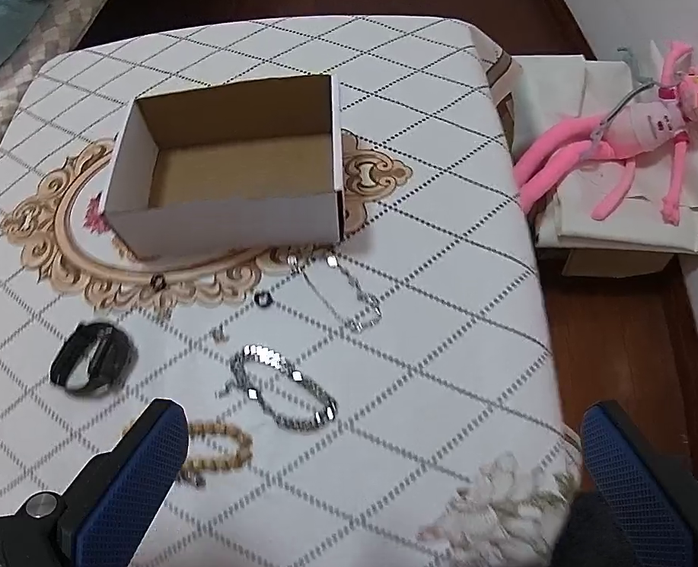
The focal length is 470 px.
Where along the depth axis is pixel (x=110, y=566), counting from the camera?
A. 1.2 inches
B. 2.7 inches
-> B.
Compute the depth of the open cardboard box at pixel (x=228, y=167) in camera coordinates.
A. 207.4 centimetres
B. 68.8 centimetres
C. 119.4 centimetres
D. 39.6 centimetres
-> D.
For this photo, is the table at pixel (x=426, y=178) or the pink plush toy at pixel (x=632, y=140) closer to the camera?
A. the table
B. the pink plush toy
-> A.
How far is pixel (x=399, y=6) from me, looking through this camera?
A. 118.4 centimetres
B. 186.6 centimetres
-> A.
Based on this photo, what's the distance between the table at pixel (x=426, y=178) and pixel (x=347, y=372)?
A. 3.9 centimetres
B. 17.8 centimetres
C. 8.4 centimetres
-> B.
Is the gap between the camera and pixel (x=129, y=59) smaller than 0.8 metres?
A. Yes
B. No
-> A.
